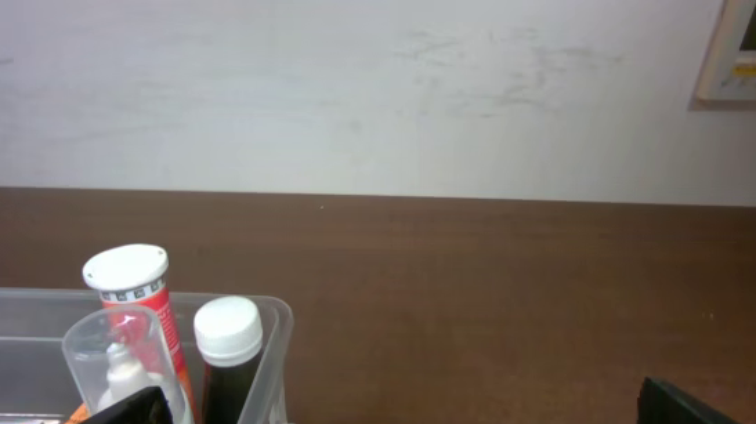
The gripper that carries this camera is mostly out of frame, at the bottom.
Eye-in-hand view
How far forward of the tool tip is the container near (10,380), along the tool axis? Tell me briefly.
Around 16.7 cm forward.
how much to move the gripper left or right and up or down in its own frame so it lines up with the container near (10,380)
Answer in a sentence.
In the tool frame, pointing the fingers straight at the container near (10,380) calls for a shift of 26.1 cm to the left and 14.1 cm down.
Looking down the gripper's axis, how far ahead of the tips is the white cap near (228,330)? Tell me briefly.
About 9.6 cm, forward only.
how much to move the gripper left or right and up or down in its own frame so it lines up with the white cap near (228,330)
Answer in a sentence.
The gripper should go 7.2 cm to the left and 4.8 cm down.
